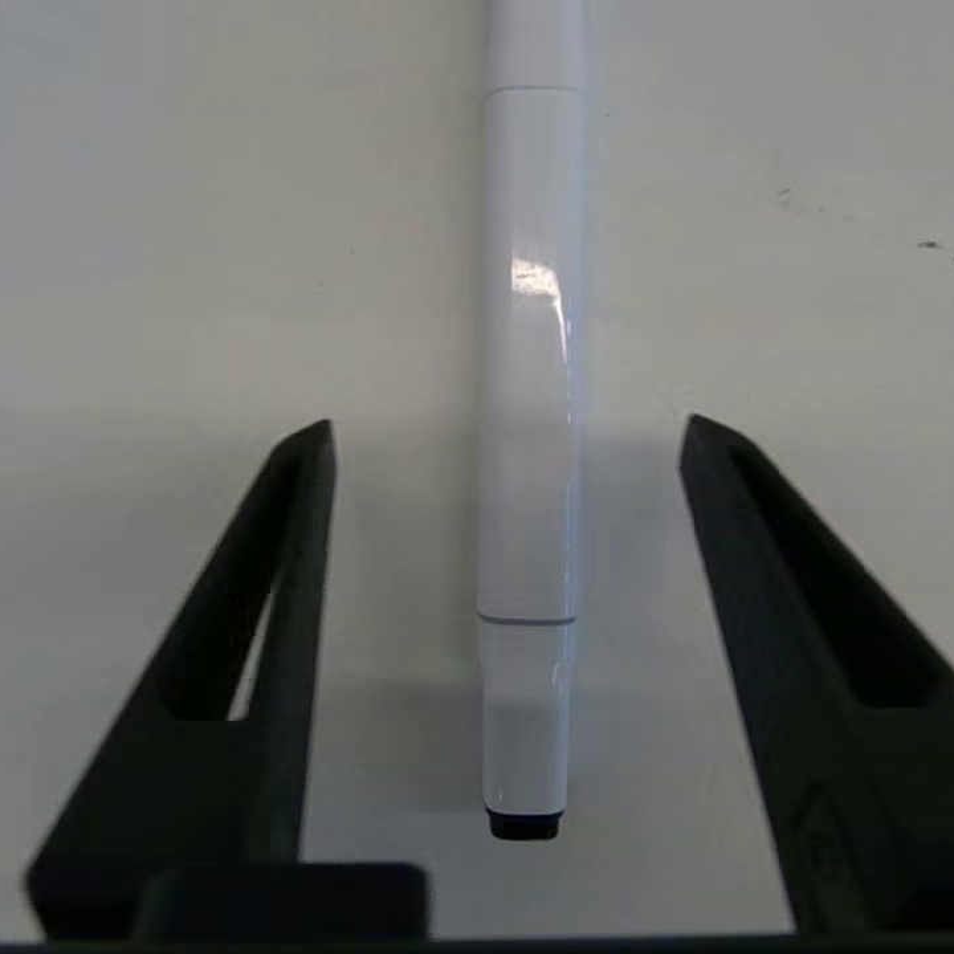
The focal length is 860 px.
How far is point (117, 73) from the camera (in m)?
0.15
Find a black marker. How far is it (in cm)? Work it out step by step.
Position in the image: (529, 437)
Edge pixels: (482, 418), (583, 419)
Span in pixels = sqrt((583 - 482)^2 + (419 - 418)^2) = 101 px
Actual span: about 1.7 cm
Distance from the camera = focal length * actual span / span in pixels = 860 * 1.7 / 101 = 14.5 cm
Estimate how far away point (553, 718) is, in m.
0.14
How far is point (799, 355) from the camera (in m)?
0.15
